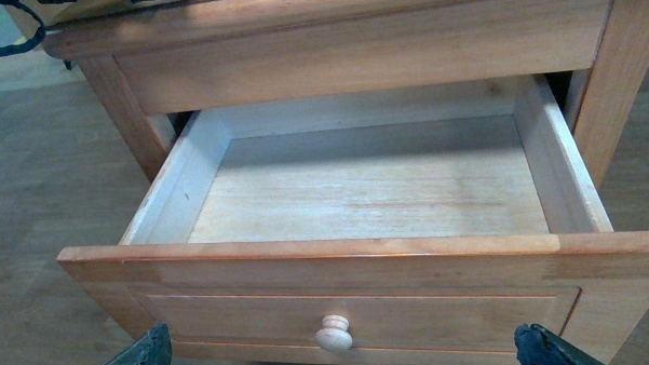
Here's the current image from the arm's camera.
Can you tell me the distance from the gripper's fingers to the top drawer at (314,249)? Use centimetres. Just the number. 15.1
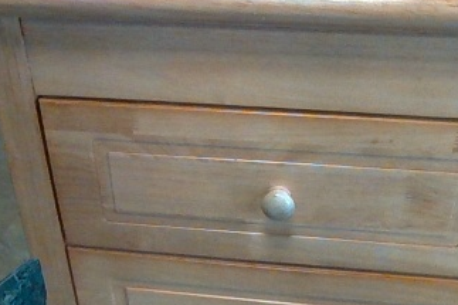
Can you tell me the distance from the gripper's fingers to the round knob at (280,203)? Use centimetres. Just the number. 33.0
